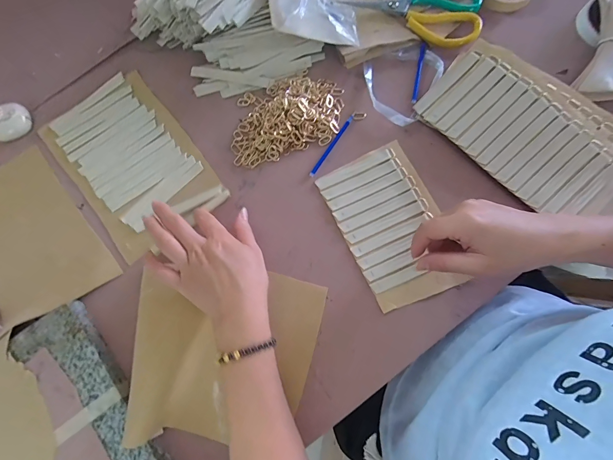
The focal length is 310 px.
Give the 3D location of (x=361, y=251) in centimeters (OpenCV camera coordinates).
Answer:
(6.6, 2.6, 36.8)

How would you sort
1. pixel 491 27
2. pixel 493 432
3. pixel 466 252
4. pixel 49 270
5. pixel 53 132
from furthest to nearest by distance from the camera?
pixel 491 27 → pixel 53 132 → pixel 49 270 → pixel 466 252 → pixel 493 432

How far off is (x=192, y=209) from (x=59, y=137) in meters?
0.216

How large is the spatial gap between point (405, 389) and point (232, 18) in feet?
1.652

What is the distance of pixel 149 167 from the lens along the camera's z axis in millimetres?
403

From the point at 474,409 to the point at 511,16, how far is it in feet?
1.673

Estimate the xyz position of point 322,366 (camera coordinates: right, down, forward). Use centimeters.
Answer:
(1.7, 15.2, 34.3)

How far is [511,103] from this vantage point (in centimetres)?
37.1

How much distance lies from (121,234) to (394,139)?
364 mm

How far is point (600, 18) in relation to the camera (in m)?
0.414

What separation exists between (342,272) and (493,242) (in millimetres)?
157

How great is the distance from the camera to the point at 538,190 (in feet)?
1.187

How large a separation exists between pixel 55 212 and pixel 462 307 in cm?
50.5

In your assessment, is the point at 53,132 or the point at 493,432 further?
the point at 53,132

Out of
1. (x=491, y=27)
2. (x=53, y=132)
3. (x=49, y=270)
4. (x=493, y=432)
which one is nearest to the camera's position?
(x=493, y=432)

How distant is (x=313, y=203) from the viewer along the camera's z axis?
38.3 centimetres

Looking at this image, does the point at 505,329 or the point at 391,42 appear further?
the point at 391,42

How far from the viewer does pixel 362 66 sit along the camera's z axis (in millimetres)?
424

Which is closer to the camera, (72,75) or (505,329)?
(505,329)

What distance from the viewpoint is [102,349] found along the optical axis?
1.115ft

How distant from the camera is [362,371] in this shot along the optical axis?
0.342 meters

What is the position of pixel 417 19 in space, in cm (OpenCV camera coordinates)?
(15.0, -28.3, 41.7)

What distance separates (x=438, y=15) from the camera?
42.5 centimetres
